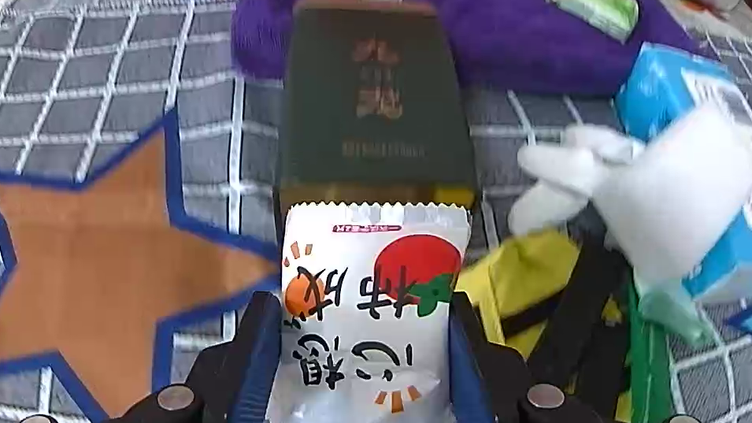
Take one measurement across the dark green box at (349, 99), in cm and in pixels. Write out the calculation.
Actual size ≈ 7.7 cm
Opposite edges: (282, 98), (463, 102)
Apparent size = √((463 − 282)² + (102 − 98)²) = 181 px
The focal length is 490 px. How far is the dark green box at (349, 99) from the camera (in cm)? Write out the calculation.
Distance from the camera = focal length × actual size / apparent size = 490 × 7.7 / 181 = 20.8 cm
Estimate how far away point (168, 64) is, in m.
0.282
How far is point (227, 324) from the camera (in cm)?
19.8
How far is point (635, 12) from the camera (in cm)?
35.0
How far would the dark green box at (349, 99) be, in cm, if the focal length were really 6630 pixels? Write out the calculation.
Distance from the camera = focal length × actual size / apparent size = 6630 × 7.7 / 181 = 282.0 cm
